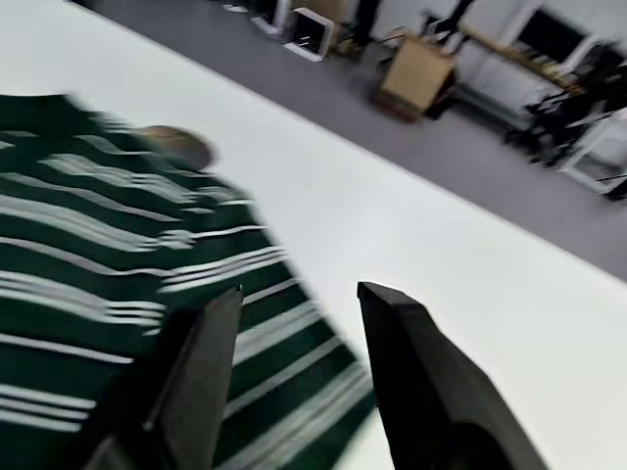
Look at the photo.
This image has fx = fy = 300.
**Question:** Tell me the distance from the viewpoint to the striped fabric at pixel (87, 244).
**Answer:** 16.4 cm.

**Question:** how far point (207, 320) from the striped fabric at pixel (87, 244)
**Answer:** 13.3 cm.

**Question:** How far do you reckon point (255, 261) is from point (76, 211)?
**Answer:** 10.6 cm.

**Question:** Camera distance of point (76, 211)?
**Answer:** 17.3 cm.

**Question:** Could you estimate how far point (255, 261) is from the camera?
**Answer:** 19.6 cm.

